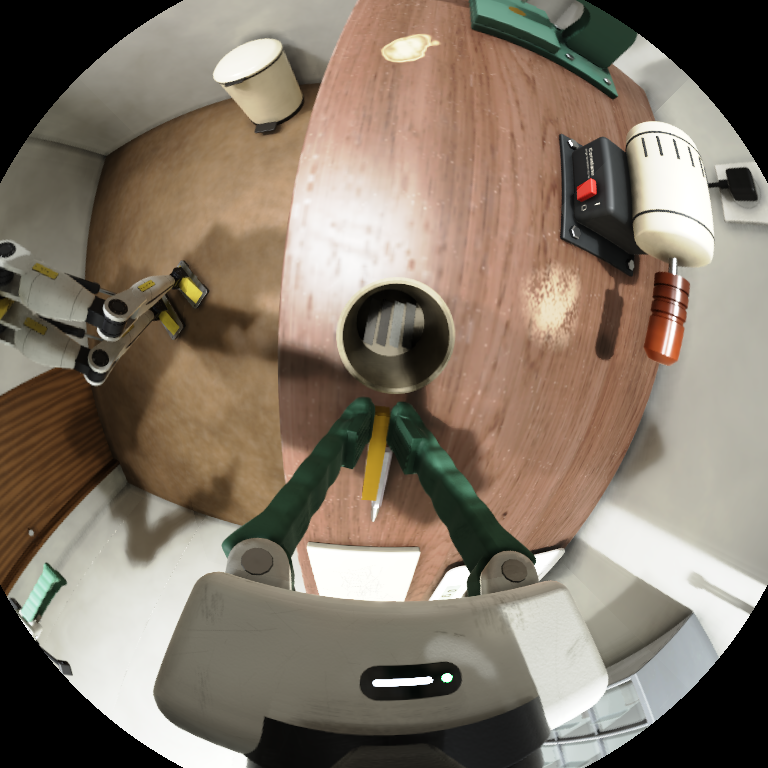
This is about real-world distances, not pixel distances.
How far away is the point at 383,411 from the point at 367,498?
0.255 feet

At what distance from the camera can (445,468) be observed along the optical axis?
0.116 m

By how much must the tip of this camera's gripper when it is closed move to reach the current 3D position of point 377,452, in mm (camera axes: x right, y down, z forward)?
(-2, 23, 3)

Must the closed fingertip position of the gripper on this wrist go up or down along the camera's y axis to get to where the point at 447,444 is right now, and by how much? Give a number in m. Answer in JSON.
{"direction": "down", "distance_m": 0.030}

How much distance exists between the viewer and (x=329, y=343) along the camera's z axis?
7.65 inches

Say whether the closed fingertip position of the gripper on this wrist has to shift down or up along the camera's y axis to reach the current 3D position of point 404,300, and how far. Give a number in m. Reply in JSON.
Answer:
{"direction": "up", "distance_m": 0.085}

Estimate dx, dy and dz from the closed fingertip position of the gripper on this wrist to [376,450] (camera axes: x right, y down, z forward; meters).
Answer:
(-0.003, 0.021, 0.003)

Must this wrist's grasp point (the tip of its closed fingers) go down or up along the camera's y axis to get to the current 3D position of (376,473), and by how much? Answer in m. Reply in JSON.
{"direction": "down", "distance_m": 0.041}

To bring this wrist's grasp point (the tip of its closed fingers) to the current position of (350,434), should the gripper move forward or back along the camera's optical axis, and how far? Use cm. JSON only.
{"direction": "back", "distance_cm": 4.2}

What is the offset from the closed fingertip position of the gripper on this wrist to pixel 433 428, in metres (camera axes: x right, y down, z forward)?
(0.045, 0.014, 0.047)

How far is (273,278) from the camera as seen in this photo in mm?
879

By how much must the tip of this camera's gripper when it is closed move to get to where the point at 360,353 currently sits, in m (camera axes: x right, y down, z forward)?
(-0.013, -0.044, -0.010)

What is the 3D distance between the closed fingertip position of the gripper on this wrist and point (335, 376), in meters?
0.055

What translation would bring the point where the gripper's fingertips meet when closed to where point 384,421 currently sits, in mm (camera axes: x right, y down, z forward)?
(2, 0, -5)

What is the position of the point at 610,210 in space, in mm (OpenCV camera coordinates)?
(165, -127, 108)

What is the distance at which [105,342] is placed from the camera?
0.490 meters

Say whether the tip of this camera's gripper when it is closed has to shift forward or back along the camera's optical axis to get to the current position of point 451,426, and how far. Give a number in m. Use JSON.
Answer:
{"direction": "forward", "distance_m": 0.047}

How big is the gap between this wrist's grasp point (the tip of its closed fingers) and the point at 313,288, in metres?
0.108
